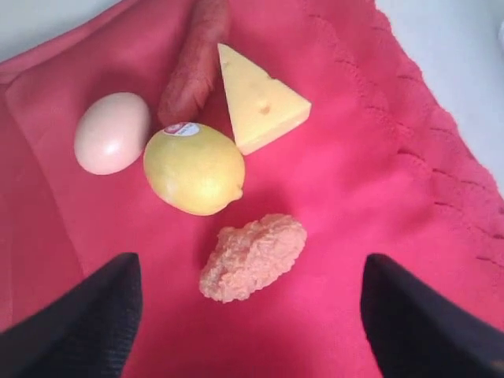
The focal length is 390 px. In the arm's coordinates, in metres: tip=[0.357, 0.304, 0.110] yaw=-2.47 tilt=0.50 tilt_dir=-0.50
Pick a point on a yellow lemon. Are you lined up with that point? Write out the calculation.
Yellow lemon: pixel (193, 164)
Going straight down, the gripper lands at: (287, 250)
Error right in the image ≈ -0.048 m
Error up in the image ≈ 0.046 m
Image right, in the arm's axes = (cos(yaw), sin(yaw)) = (cos(-2.47), sin(-2.47)) = (-0.783, -0.622)
Image up, in the arm's axes = (-sin(yaw), cos(yaw)) = (0.622, -0.783)
Move = error right × image right + error up × image up = -0.048 × (-0.783, -0.622) + 0.046 × (0.622, -0.783) = (0.066, -0.006) m
Goal = tip + move = (0.357, 0.304) + (0.066, -0.006) = (0.423, 0.298) m
Distance to move = √(0.066² + (-0.006)²) = 0.066 m
Lined up (within 0.02 m)? 0.066 ≥ 0.02, so no
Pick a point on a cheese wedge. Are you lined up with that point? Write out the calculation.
Cheese wedge: pixel (266, 109)
Going straight down, the gripper lands at: (287, 250)
Error right in the image ≈ -0.012 m
Error up in the image ≈ 0.081 m
Image right, in the arm's axes = (cos(yaw), sin(yaw)) = (cos(-2.47), sin(-2.47)) = (-0.783, -0.622)
Image up, in the arm's axes = (-sin(yaw), cos(yaw)) = (0.622, -0.783)
Move = error right × image right + error up × image up = -0.012 × (-0.783, -0.622) + 0.081 × (0.622, -0.783) = (0.060, -0.056) m
Goal = tip + move = (0.357, 0.304) + (0.060, -0.056) = (0.417, 0.248) m
Distance to move = √(0.060² + (-0.056)²) = 0.082 m
Lined up (within 0.02 m)? 0.082 ≥ 0.02, so no
